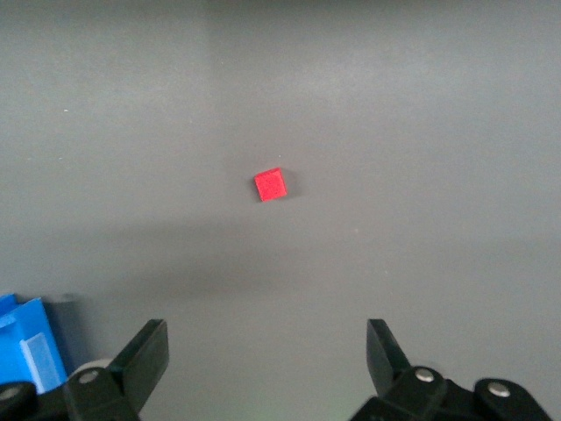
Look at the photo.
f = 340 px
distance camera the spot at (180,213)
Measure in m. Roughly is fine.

0.51 m.

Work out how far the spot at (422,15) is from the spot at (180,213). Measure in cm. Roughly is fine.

44 cm.

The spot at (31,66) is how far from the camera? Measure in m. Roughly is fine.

0.46 m.

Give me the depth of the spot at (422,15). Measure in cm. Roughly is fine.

45 cm.

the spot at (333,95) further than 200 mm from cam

Yes.

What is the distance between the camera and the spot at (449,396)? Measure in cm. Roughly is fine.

10 cm.

